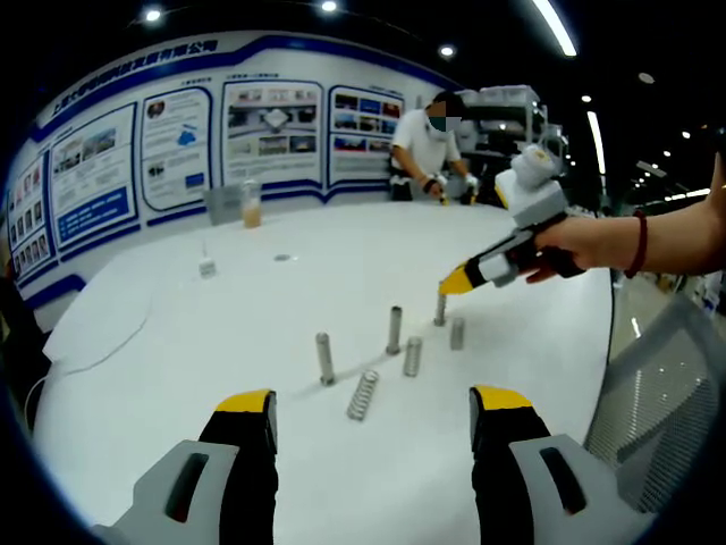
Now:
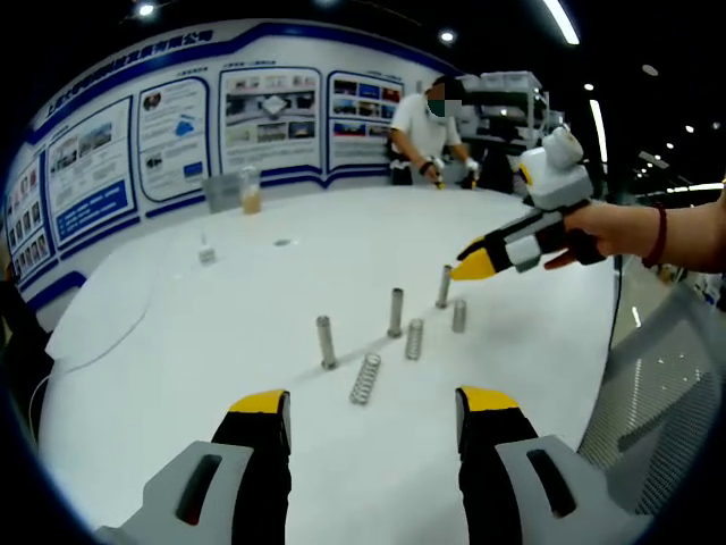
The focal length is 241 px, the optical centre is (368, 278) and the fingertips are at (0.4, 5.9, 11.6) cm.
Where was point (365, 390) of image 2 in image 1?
[361, 405]
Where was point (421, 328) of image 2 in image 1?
[419, 346]
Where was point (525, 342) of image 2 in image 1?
[523, 357]
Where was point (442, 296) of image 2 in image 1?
[440, 314]
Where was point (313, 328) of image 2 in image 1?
[312, 345]
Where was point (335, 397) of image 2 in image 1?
[332, 412]
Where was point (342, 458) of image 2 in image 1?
[339, 470]
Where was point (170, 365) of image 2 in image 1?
[169, 375]
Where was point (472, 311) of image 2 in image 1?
[470, 328]
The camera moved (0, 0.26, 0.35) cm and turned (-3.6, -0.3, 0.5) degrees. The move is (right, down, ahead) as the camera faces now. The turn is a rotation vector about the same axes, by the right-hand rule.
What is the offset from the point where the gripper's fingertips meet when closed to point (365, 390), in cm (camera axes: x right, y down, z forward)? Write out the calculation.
Match in image 1: (361, 405)
Lens distortion: small
Without the rotation = (361, 405) rotated by (3.6, 0.3, -0.5) degrees = (363, 386)
Disparity in y = 386 - 390 = -4 px, too small to triangulate
Depth ≈ 19.7 cm
Right of the camera ≈ -0.3 cm
Down from the camera ≈ 9.9 cm
Offset = (right, down, depth) - fingertips = (-0.3, 9.9, 19.7) - (0.4, 5.9, 11.6) = (-0.7, 4.0, 8.1) cm
Would closing now pinch that exact spot? no
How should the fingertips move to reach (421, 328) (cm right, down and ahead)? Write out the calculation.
Match in image 1: (419, 346)
Lens distortion: small
Without the rotation = (419, 346) rotated by (3.6, 0.3, -0.5) degrees = (420, 330)
Disparity in y = 330 - 328 = 2 px, too small to triangulate
Depth ≈ 26.2 cm
Right of the camera ≈ 5.9 cm
Down from the camera ≈ 5.6 cm
Offset = (right, down, depth) - fingertips = (5.9, 5.6, 26.2) - (0.4, 5.9, 11.6) = (5.5, -0.3, 14.6) cm
Would closing now pinch that exact spot? no
